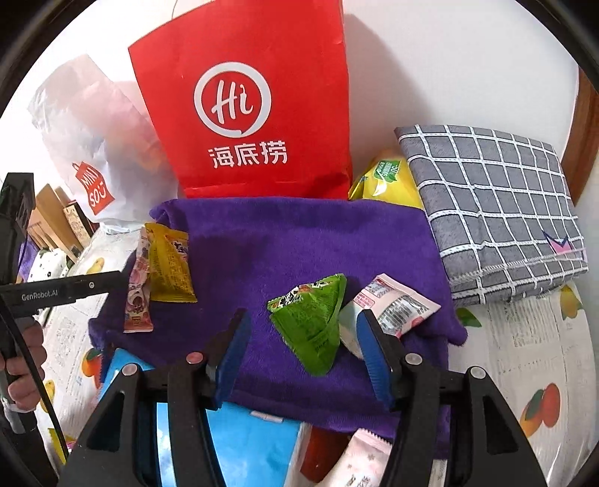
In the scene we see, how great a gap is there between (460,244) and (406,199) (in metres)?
0.08

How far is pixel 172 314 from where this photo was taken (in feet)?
0.68

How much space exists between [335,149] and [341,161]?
0.053ft

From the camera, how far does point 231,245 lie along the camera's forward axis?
261 mm

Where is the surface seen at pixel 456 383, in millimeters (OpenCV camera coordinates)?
(57, 48, 62)

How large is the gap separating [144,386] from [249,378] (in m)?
0.12

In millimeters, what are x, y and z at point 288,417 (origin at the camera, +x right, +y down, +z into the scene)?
(-9, 93, 108)

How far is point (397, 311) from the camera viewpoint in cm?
15.7

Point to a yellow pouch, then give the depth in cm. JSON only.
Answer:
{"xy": [386, 180], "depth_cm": 24.4}

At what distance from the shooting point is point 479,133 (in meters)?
0.22

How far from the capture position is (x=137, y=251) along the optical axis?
0.723ft

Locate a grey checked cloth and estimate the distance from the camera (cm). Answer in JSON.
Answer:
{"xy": [498, 202], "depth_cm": 20.3}

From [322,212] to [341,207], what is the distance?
0.02 m

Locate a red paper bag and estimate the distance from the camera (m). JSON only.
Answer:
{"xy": [247, 101], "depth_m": 0.180}

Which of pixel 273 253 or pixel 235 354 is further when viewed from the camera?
pixel 273 253

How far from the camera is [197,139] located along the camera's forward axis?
0.22 m

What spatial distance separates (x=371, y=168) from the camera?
256 millimetres

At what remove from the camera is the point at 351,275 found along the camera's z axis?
0.22 meters

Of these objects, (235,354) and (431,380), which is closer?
(431,380)

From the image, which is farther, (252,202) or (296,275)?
(252,202)
